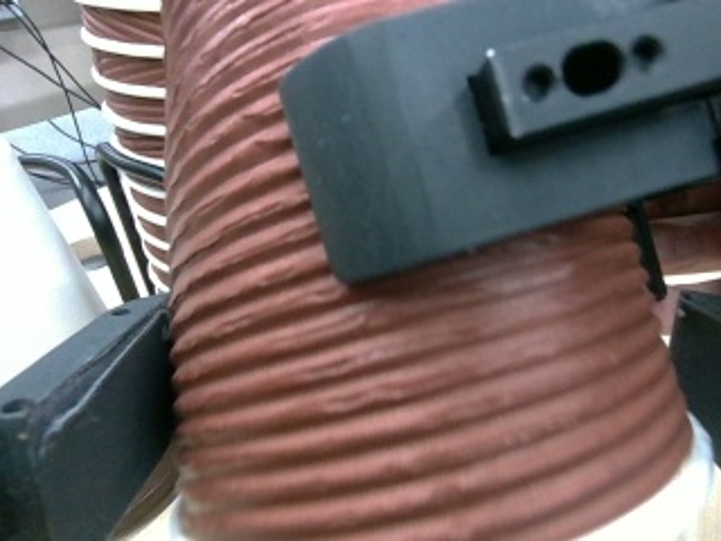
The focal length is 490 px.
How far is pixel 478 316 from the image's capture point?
0.056 metres

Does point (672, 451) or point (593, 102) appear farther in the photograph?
point (672, 451)

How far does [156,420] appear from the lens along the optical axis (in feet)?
0.284

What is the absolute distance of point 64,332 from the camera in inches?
7.07

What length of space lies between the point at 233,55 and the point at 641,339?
6.6 centimetres

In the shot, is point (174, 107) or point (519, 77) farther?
point (174, 107)

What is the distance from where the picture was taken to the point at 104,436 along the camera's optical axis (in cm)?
7.3

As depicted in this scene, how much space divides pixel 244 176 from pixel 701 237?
0.108 meters

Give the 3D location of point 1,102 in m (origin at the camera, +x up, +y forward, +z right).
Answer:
(0.444, 1.340, -0.949)

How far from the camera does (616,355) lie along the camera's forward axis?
2.35 inches

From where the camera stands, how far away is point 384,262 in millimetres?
41

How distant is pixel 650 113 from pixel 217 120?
0.167 feet

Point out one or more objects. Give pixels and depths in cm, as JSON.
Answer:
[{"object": "cup", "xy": [417, 382], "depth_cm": 5.4}]

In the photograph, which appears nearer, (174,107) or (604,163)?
(604,163)

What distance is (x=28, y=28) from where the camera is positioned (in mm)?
1310

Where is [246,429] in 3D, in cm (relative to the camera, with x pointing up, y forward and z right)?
(-2.0, 6.1, -1.4)

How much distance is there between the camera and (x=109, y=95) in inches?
7.65

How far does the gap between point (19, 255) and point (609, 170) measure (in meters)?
0.179
